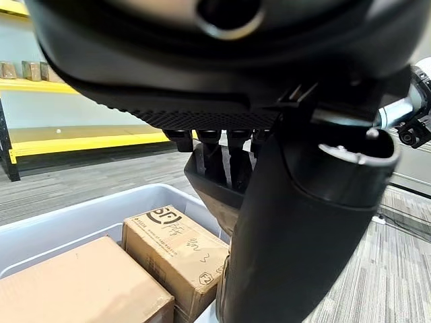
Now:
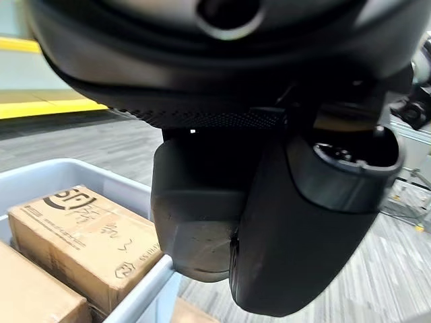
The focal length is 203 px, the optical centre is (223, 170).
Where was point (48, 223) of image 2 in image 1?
[151, 233]
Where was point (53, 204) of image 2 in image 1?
[153, 219]
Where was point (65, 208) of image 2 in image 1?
[161, 223]
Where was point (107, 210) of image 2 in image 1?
[189, 227]
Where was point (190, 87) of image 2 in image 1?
on the gripper
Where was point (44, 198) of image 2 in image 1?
[147, 213]
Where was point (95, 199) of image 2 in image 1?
[180, 217]
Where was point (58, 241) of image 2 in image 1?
[158, 248]
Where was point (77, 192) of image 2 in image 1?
[168, 211]
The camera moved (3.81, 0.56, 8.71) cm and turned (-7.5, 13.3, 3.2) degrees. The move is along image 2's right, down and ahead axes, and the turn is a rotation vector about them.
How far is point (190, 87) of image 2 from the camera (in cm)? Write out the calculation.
Same point in image 1: it moves with the camera, so can't triangulate
Estimated depth: about 5.5 cm
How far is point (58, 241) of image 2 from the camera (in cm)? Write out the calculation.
Same point in image 1: (158, 248)
Lens distortion: small
Corrected for the turn = (158, 248) rotated by (7.5, -13.3, -3.2) degrees = (109, 230)
Disparity in x = 109 - 58 = 51 px
Pixels from centre = 109 - 223 = -114 px
Depth = (focal length * move right - pixels from centre * move ahead) / disparity = (203 * 3.81 - (-114) * 8.71) / 51 = (773.43 - (-992.94)) / 51 = 1766.37 / 51 = 34.6 cm
